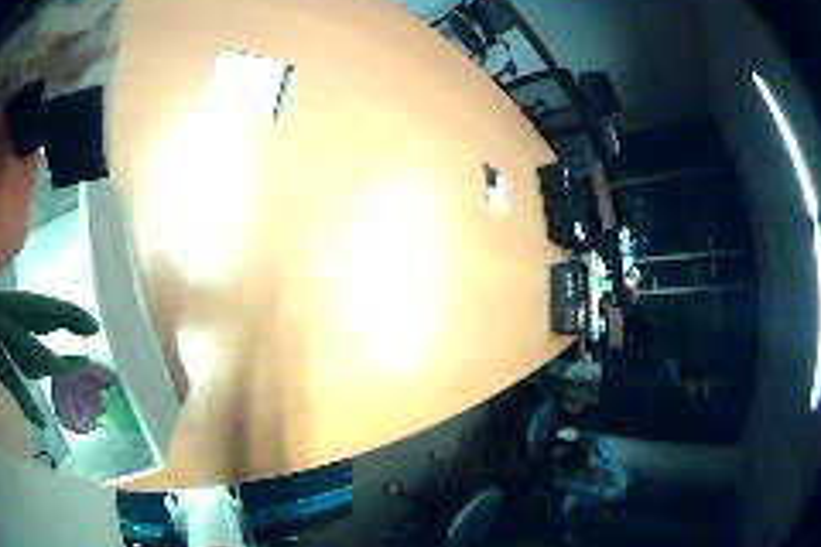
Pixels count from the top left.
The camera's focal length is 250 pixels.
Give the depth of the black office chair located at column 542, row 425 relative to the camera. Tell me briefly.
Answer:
About 63.8 inches.
